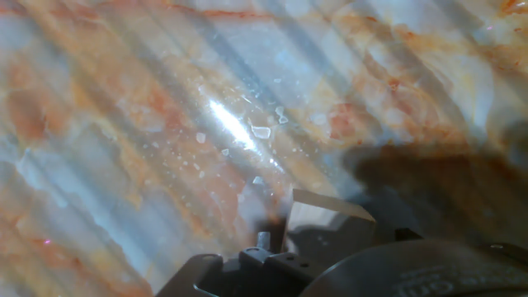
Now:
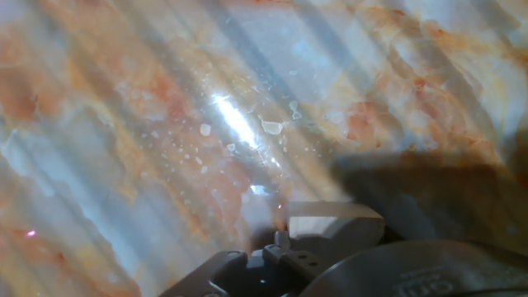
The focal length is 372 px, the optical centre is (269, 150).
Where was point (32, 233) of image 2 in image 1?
[48, 241]
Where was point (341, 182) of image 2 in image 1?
[328, 178]
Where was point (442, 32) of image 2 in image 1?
[412, 35]
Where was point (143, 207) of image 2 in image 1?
[148, 212]
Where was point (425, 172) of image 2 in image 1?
[404, 165]
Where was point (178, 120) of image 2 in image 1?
[175, 130]
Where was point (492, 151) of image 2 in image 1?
[465, 141]
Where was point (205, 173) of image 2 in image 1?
[202, 178]
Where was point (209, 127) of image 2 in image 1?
[204, 135]
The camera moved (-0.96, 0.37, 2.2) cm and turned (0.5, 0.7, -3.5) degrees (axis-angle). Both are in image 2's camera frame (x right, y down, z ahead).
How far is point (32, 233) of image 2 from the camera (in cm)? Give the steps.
Match in image 1: (48, 241)
Lens distortion: small
Corrected for the turn = (48, 241) rotated by (-0.5, -0.7, 3.5) degrees = (36, 231)
Disparity in x = 36 - 32 = 4 px, too small to triangulate
Depth ≈ 25.0 cm
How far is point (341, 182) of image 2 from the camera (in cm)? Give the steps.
Match in image 1: (328, 178)
Lens distortion: small
Corrected for the turn = (328, 178) rotated by (-0.5, -0.7, 3.5) degrees = (321, 185)
Disparity in x = 321 - 341 = -20 px
Pixels from centre = 321 - 269 = 52 px
Depth = (focal length · move right - pixels from centre · move ahead) / disparity = (372 · (-0.96) - 52 · 2.2) / (-20) = (-357.12 - 114.4) / (-20) = -471.52 / (-20) = 23.6 cm
